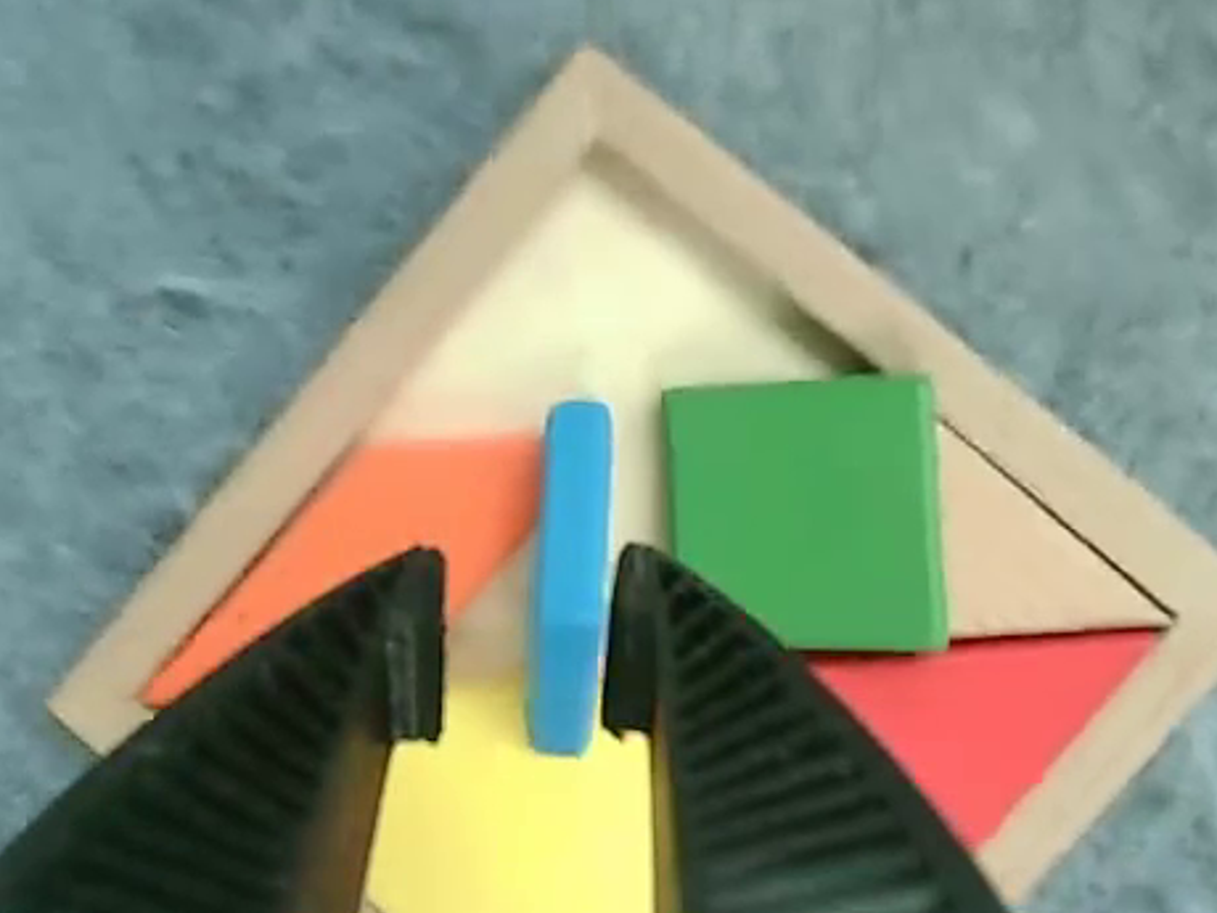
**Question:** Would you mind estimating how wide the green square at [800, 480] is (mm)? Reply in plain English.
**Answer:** The green square at [800, 480]: about 34 mm.

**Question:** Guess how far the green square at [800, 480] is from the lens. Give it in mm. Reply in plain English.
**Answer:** Maybe 157 mm.

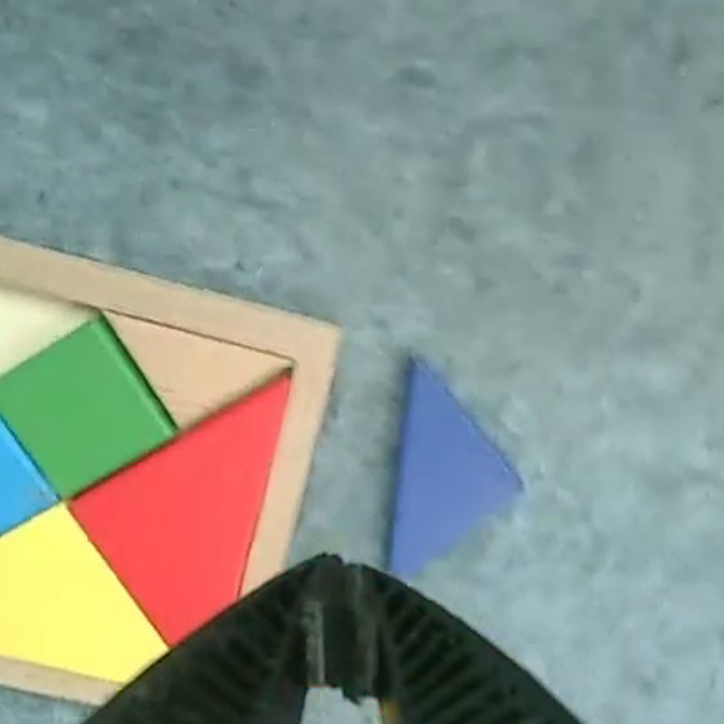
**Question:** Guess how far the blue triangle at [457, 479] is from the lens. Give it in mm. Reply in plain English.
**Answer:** Maybe 213 mm.

